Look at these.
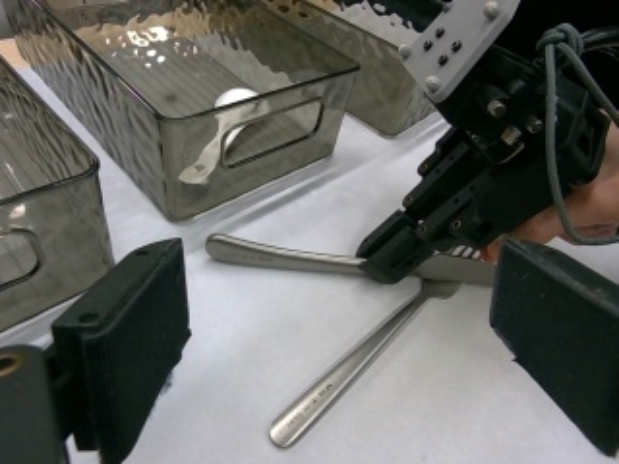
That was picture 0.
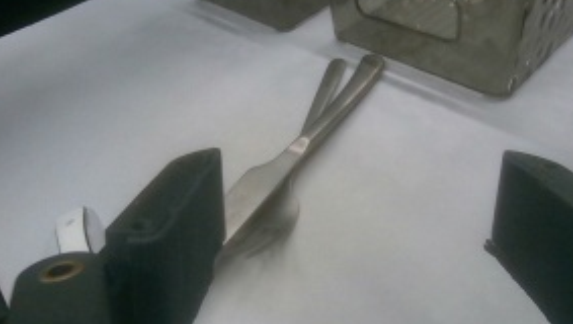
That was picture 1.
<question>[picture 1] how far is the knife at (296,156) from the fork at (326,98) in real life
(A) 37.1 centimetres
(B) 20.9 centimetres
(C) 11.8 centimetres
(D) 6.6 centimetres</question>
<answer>D</answer>
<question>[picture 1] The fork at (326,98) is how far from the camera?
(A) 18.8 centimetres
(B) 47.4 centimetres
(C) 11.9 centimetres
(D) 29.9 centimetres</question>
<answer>D</answer>
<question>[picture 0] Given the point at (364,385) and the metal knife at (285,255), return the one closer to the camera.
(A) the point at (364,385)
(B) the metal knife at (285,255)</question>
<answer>A</answer>
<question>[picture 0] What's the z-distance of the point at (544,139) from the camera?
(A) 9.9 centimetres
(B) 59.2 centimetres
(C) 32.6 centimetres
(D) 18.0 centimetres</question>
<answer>D</answer>
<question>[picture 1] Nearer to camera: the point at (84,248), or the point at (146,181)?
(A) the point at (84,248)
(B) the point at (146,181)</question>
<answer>A</answer>
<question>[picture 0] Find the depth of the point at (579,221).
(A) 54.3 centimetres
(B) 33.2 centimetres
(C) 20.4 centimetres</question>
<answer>C</answer>
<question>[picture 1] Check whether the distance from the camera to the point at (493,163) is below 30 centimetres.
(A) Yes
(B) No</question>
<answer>A</answer>
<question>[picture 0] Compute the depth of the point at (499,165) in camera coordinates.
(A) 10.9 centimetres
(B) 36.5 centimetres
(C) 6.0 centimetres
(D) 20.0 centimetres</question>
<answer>D</answer>
